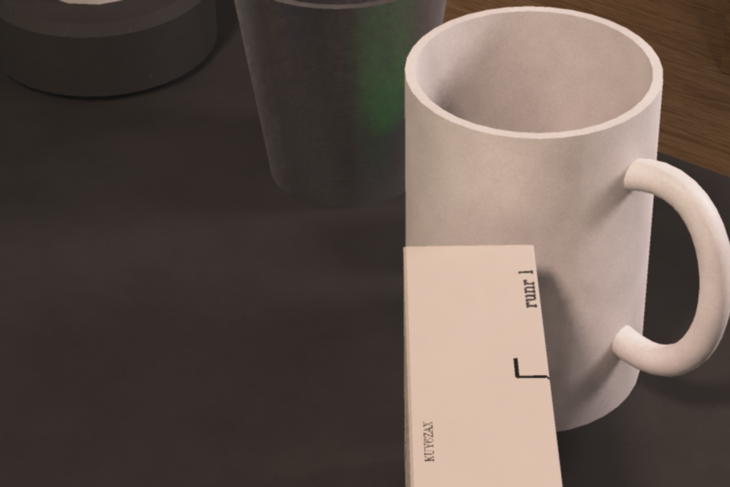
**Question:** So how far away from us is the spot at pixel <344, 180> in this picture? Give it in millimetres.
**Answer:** 743 mm.

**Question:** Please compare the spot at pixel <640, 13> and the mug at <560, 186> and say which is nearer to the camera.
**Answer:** The mug at <560, 186>.

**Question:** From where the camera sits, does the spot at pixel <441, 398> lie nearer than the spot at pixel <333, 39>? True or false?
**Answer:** True.

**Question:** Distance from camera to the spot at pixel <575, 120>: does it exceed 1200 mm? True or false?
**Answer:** False.

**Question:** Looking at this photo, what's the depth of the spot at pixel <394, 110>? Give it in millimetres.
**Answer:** 727 mm.

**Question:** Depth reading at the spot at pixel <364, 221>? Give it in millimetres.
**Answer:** 746 mm.

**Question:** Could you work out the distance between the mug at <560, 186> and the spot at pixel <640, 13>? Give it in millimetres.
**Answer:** 2171 mm.

